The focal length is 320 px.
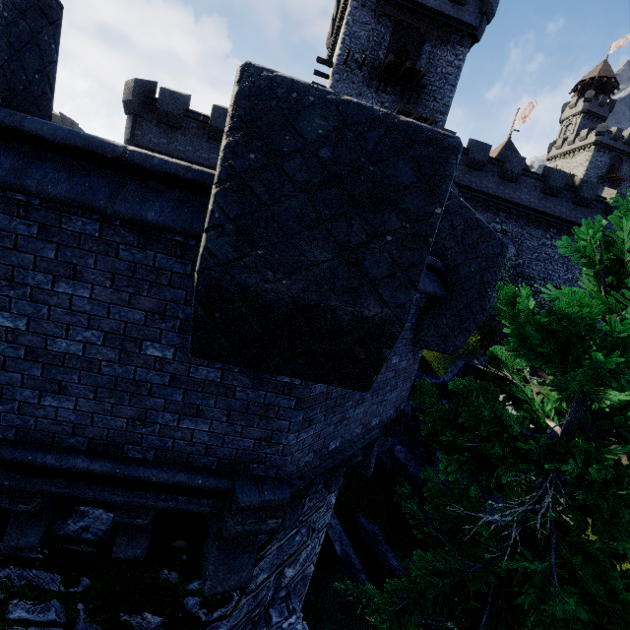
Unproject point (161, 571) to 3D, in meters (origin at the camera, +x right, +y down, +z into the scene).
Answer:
(-1.73, 2.89, 3.55)

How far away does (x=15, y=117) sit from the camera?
2117mm

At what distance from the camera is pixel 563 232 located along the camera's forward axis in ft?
87.5

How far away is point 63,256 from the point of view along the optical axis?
2.38m

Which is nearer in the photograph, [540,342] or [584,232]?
[540,342]

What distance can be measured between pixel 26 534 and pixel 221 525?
6.49 feet

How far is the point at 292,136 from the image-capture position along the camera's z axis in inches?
69.2

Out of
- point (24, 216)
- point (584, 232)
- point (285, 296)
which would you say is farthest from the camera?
point (584, 232)

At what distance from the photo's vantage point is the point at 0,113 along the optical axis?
6.90 ft

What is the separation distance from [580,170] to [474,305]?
73.7 meters

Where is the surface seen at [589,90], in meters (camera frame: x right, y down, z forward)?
(56.90, -46.68, 65.38)

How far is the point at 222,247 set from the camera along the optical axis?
1835 millimetres

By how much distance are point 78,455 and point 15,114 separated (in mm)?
2592

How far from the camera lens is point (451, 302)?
184 inches

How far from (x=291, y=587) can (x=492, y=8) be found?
3579 centimetres

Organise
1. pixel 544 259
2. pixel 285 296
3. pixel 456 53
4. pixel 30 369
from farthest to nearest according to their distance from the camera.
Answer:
pixel 544 259
pixel 456 53
pixel 30 369
pixel 285 296

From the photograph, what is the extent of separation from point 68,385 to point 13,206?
1.41 meters

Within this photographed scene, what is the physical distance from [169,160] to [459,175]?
26.9m

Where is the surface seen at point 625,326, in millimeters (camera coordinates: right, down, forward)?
(3661, 133, 3713)

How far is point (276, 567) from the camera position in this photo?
4.70 metres

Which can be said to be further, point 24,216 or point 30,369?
point 30,369

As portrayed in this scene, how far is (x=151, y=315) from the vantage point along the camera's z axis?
2.55 metres

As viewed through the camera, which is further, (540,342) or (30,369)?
(540,342)
